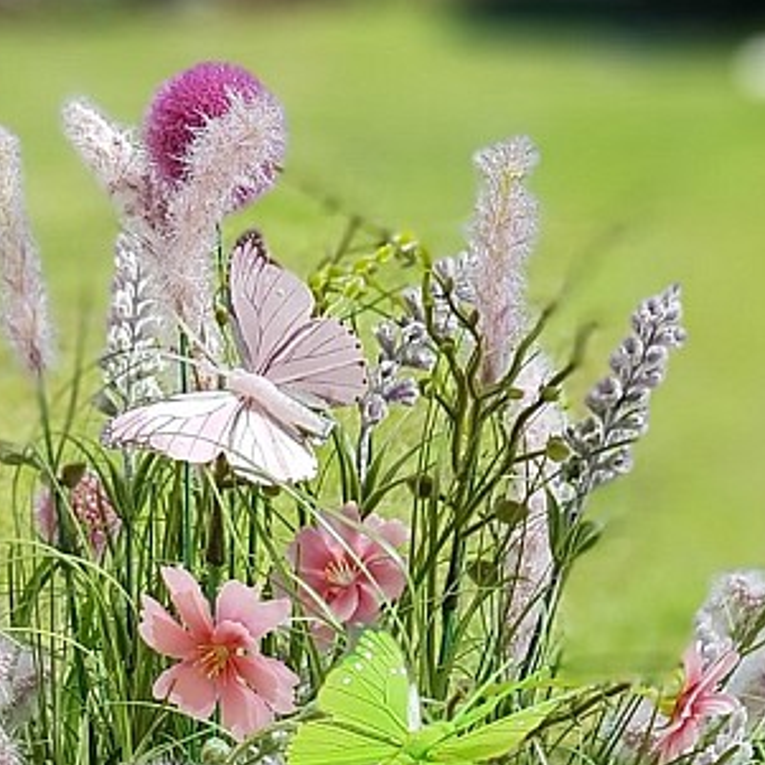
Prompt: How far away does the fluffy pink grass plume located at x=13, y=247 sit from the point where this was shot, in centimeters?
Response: 120.5

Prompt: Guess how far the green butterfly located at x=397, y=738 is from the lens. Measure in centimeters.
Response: 108.0

